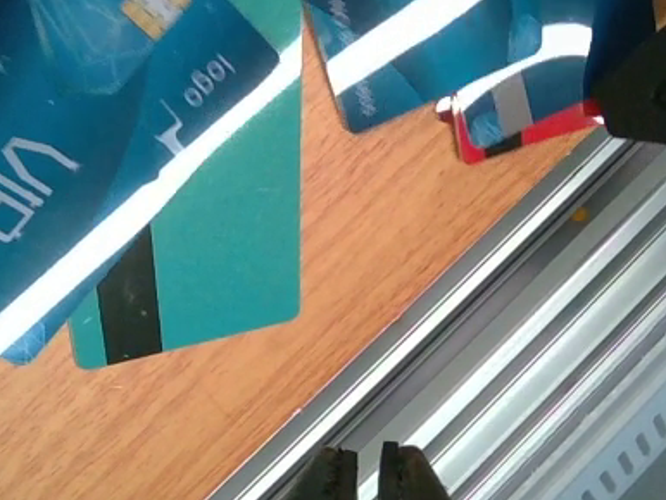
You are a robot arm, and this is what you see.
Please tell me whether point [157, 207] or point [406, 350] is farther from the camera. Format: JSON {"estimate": "point [406, 350]"}
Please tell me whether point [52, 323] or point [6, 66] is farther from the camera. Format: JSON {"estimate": "point [52, 323]"}
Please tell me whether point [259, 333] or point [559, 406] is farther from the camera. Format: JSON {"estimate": "point [559, 406]"}
